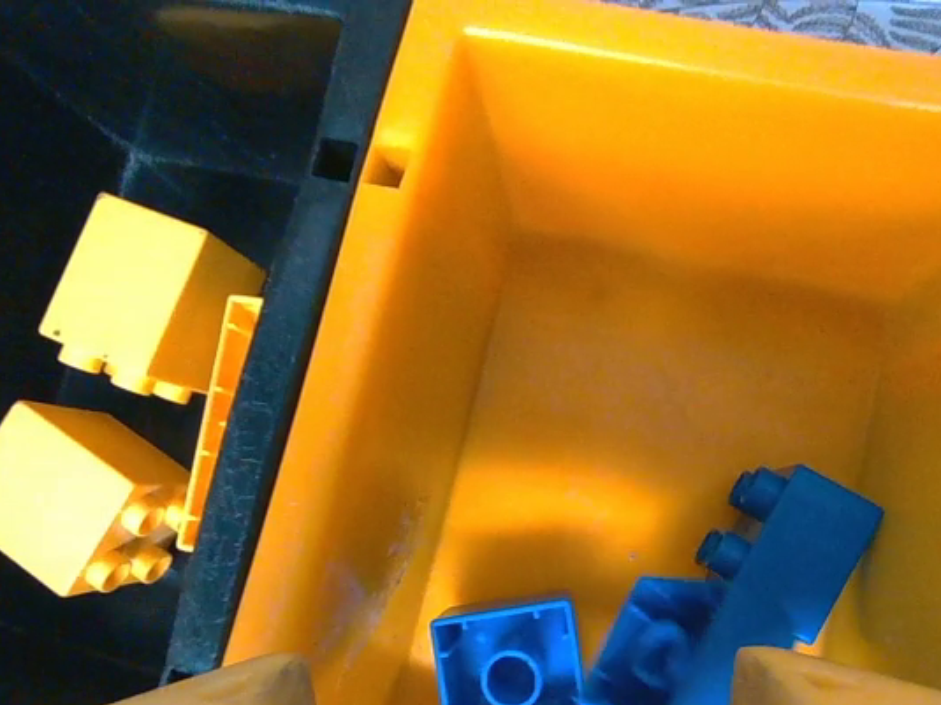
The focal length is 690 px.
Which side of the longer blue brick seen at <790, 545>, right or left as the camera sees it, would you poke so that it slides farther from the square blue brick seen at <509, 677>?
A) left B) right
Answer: A
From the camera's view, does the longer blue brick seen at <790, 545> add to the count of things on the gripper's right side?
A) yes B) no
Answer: A
